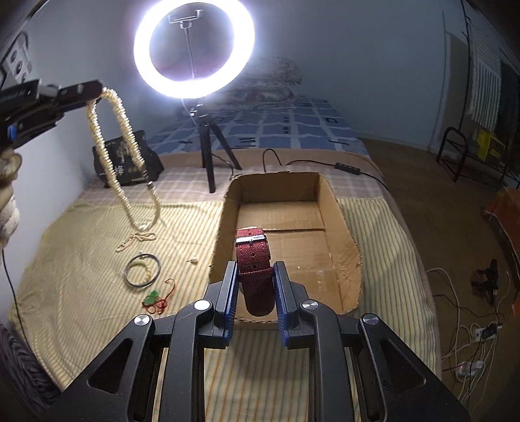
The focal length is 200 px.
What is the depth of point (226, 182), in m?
0.479
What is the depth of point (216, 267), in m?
0.241
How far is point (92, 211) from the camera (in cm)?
43.5
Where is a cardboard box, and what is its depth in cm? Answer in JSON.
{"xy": [296, 210], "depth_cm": 37.1}
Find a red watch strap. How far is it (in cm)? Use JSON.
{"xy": [255, 270], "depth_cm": 10.7}
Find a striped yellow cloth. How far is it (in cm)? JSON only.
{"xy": [262, 369], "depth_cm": 18.6}
